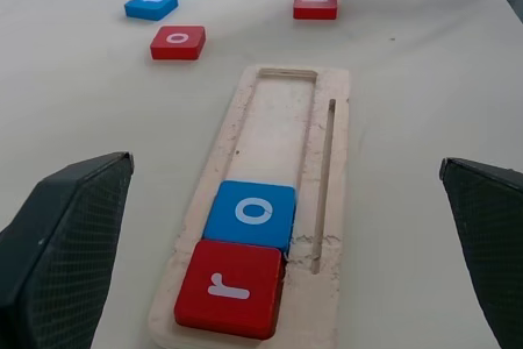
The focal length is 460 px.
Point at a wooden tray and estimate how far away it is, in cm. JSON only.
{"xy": [285, 128], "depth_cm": 22.7}
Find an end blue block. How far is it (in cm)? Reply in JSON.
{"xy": [151, 6], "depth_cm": 34.7}
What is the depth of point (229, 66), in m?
0.286
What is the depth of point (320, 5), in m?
0.339
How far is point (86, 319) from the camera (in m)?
0.075
